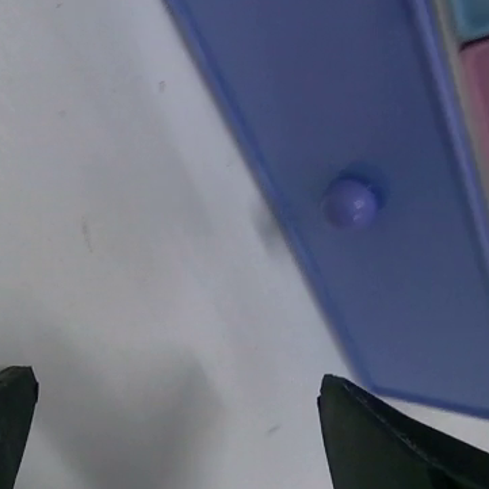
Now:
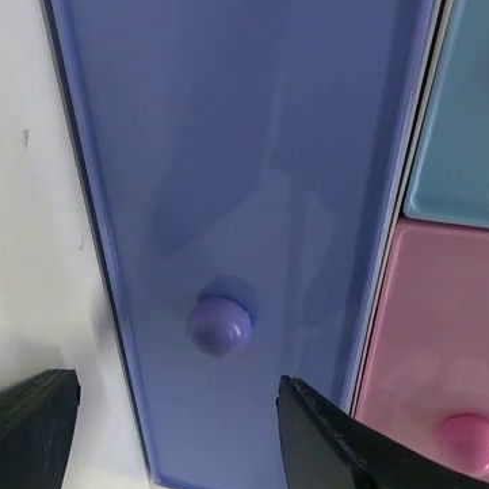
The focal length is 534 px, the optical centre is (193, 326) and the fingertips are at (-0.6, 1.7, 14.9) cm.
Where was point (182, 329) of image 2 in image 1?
[317, 213]
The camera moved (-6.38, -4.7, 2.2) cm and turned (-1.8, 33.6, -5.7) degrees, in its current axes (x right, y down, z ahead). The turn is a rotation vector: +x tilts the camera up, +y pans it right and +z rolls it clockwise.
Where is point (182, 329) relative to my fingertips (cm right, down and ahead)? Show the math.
In image 1: (317, 213)
Lens distortion: small
Without the rotation = (317, 213) rotated by (1.8, -33.6, 5.7) degrees = (6, 188)
Shift in x = 6 − 182 = -176 px
Pixels from centre = 6 − 193 = -187 px
Depth = (focal length × move right − pixels from centre × move ahead) / shift = (534 × (-6.38) − (-187) × 2.2) / (-176) = (-3406.92 − (-411.4)) / (-176) = -2995.52 / (-176) = 17.0 cm
Right of the camera = (x − centre x) × depth / focal length = (182 − 193) × 17.0 / 534 = -0.4 cm
Down from the camera = (y − centre y) × depth / focal length = (329 − 326) × 17.0 / 534 = 0.1 cm
From the fingertips = (right, down, depth) − fingertips = (-0.4, 0.1, 17.0) − (-0.6, 1.7, 14.9) = (0.2, -1.6, 2.1) cm
Between the fingers? no
